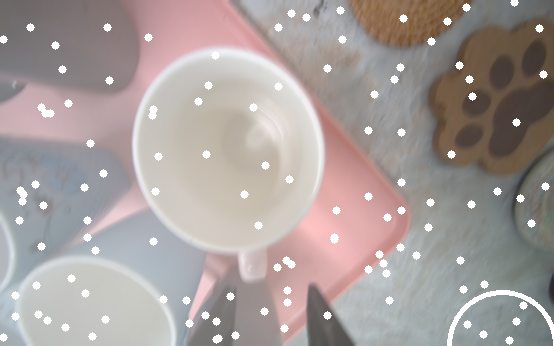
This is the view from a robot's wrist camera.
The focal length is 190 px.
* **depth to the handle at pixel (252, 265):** 114 mm
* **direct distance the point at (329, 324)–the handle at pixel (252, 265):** 56 mm
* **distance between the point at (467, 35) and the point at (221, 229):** 248 mm
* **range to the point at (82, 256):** 95 mm
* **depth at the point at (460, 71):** 168 mm
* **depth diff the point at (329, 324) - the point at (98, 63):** -65 mm
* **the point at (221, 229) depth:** 103 mm
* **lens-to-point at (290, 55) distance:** 170 mm
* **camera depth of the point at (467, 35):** 166 mm
